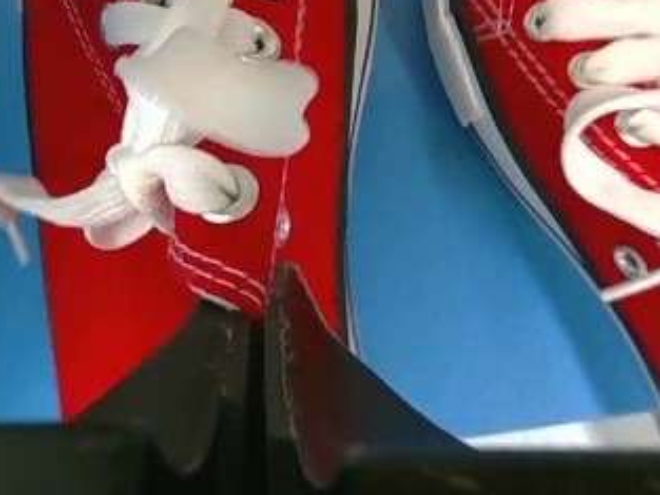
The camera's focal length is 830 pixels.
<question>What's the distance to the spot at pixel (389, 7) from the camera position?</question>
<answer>25 centimeters</answer>
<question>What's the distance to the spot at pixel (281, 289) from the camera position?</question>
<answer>13 centimeters</answer>
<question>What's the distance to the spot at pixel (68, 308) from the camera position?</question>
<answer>15 centimeters</answer>
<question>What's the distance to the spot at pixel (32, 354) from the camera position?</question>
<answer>22 centimeters</answer>
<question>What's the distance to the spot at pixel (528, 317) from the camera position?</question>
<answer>22 centimeters</answer>
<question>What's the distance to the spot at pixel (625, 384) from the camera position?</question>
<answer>21 centimeters</answer>
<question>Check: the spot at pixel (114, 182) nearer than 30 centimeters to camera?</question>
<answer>yep</answer>
